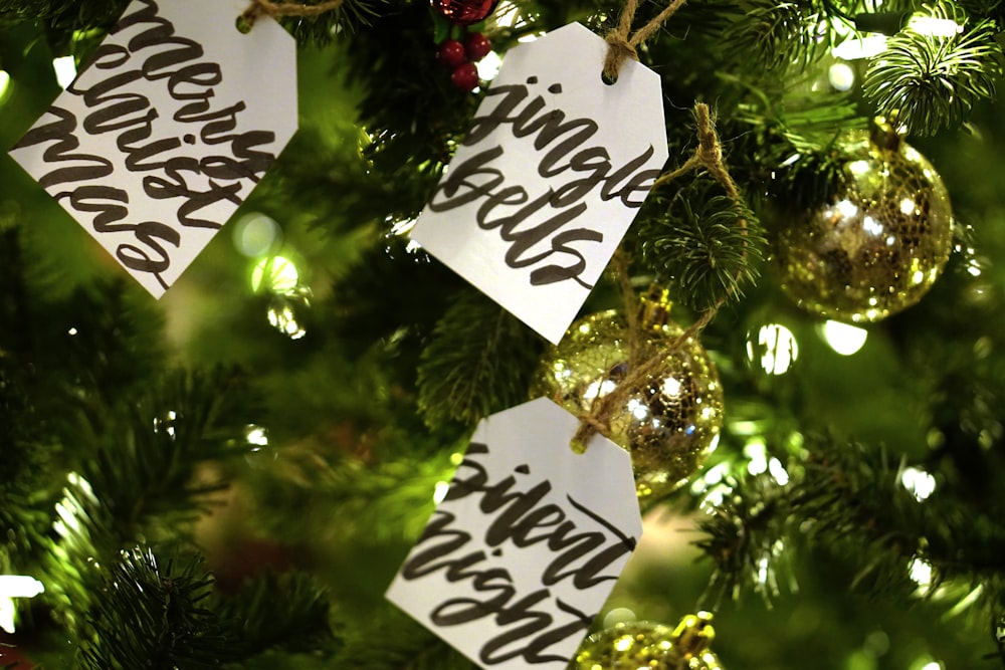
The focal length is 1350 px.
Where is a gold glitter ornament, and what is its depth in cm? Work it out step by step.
Location: (652, 403)
Edge pixels: (574, 324), (705, 457)
Span in pixels = sqrt((705 - 574)^2 + (457 - 324)^2) = 187 px
Real span: about 5.6 cm
Depth = focal length * real span / span in pixels = 1350 * 5.6 / 187 = 40.4 cm
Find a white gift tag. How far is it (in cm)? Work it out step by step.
Location: (547, 177)
Edge pixels: (495, 300), (604, 41)
Span in pixels = sqrt((604 - 495)^2 + (300 - 41)^2) = 281 px
Real span: about 7.6 cm
Depth = focal length * real span / span in pixels = 1350 * 7.6 / 281 = 36.5 cm
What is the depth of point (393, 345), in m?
0.504
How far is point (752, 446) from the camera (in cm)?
51.8
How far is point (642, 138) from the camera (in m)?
0.363
